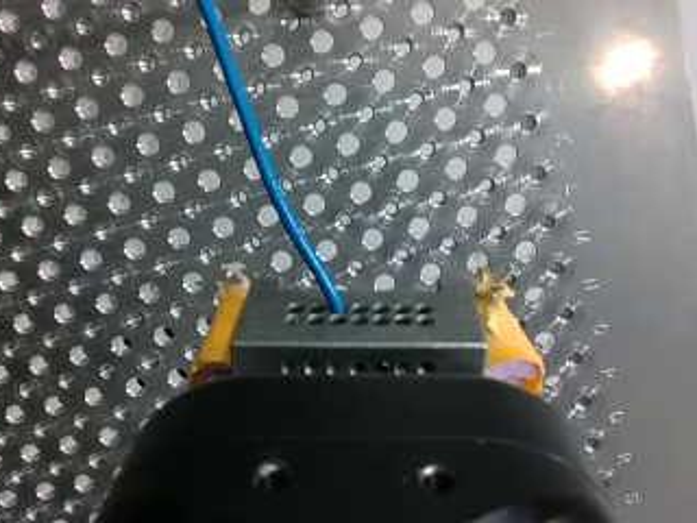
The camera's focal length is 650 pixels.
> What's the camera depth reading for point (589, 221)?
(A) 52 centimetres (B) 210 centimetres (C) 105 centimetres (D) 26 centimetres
D
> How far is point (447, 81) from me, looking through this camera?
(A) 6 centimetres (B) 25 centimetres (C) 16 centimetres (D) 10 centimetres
B
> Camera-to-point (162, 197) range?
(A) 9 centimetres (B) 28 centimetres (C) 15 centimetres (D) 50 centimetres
B
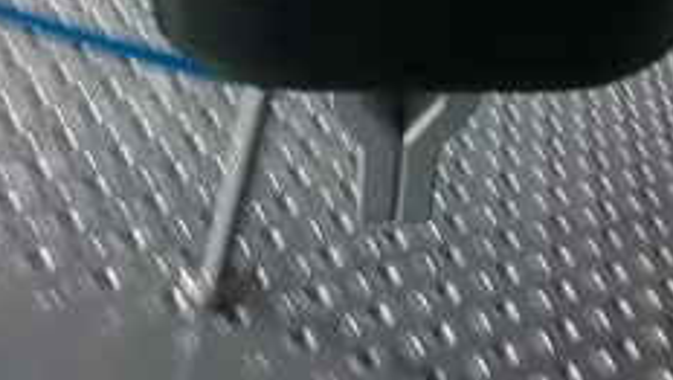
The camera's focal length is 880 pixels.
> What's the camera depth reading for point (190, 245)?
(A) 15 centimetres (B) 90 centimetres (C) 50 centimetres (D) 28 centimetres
D
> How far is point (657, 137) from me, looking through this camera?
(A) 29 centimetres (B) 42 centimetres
B
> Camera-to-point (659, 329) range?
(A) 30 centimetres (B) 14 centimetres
A
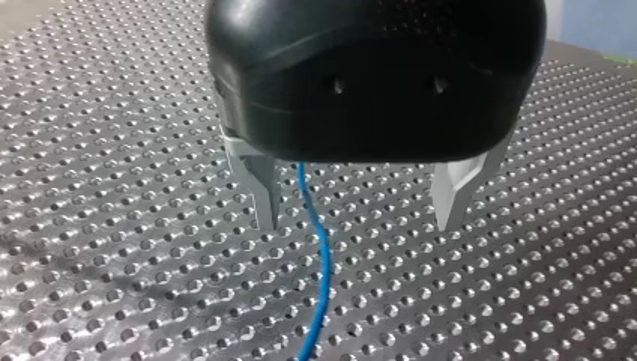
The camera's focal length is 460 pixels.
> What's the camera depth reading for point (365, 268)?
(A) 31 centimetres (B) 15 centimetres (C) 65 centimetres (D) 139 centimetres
A
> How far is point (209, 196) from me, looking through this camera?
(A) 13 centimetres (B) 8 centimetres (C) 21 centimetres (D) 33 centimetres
D
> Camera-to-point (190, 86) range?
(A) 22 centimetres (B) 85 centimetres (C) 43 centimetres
C
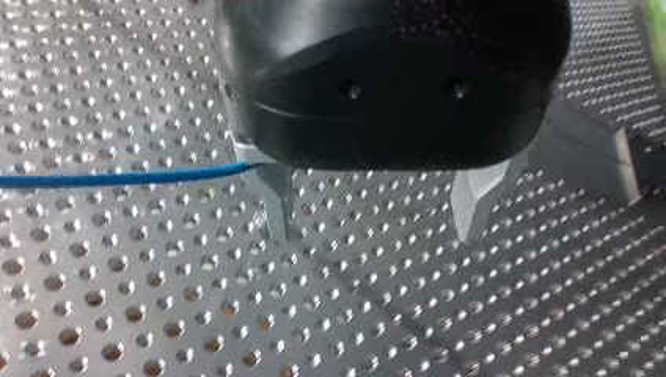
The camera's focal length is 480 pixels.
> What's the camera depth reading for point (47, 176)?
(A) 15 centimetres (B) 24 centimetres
B
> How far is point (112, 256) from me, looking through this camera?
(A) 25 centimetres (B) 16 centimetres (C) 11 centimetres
A
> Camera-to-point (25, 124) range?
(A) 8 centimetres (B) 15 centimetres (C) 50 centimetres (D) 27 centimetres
D
